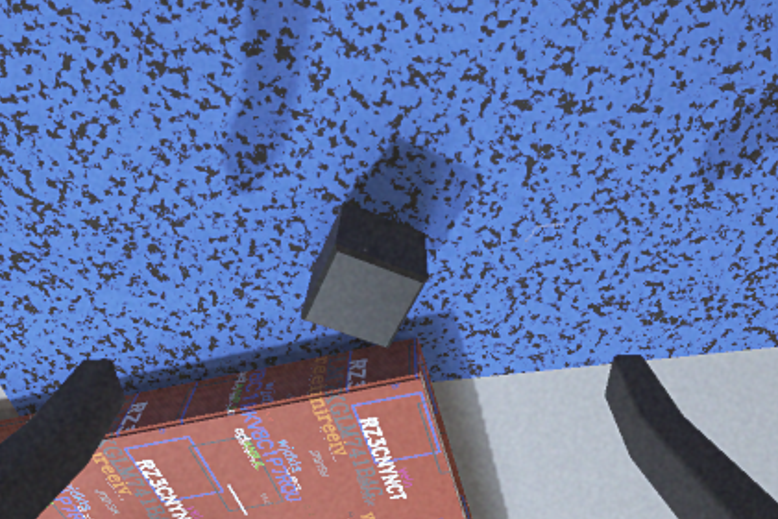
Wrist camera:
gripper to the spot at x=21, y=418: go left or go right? left
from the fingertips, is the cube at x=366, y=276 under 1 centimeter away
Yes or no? no
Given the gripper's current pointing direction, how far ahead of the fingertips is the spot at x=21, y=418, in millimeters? 39 millimeters
